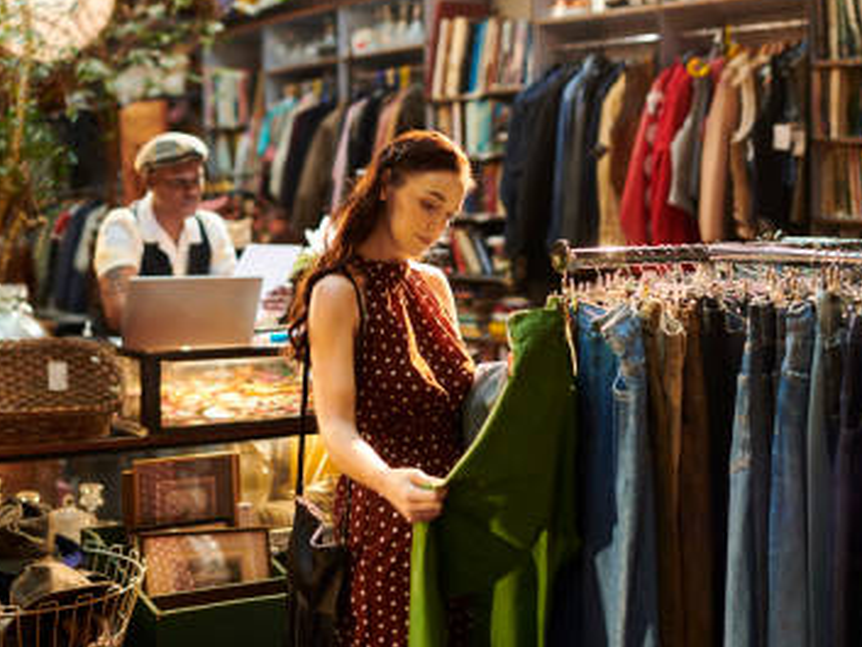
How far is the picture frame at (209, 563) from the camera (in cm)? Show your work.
Endpoints: (143, 573), (271, 558)
Real span ≈ 29.7 cm
Span in the image = √((271 - 143)² + (573 - 558)²) = 129 px
Focal length ≈ 1300 px
Depth = focal length × real span / span in the image = 1300 × 29.7 / 129 = 299.3 cm
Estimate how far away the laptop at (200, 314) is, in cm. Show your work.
Endpoints: (121, 315), (258, 313)
Real span ≈ 32.8 cm
Span in the image = √((258 - 121)² + (315 - 313)²) = 137 px
Depth = focal length × real span / span in the image = 1300 × 32.8 / 137 = 311.2 cm
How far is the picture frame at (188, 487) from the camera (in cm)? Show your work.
Endpoints: (123, 495), (240, 487)
Real span ≈ 28.0 cm
Span in the image = √((240 - 123)² + (495 - 487)²) = 117 px
Depth = focal length × real span / span in the image = 1300 × 28.0 / 117 = 311.1 cm
